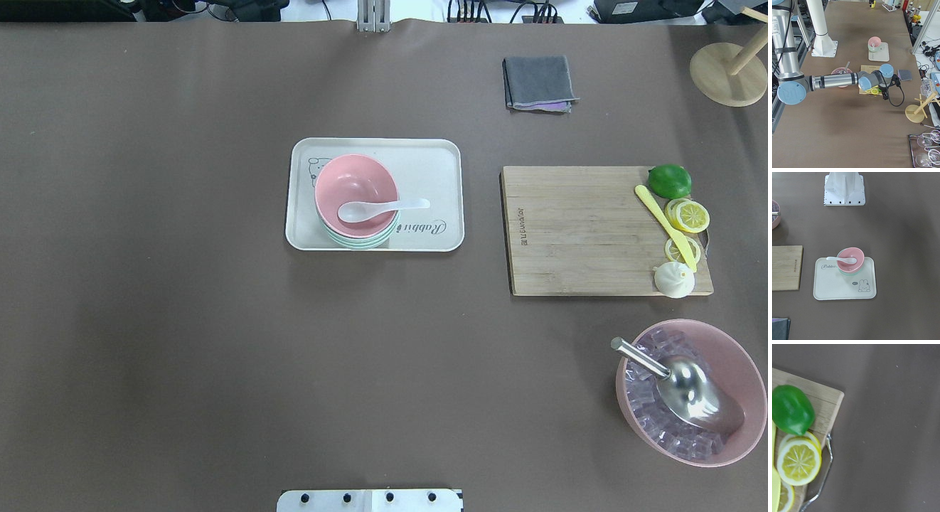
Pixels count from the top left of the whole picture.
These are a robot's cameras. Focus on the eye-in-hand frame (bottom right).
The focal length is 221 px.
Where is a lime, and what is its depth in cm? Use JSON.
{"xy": [790, 409], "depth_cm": 26.9}
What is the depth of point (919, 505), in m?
0.300
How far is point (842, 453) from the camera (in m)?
0.317
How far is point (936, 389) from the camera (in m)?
0.316
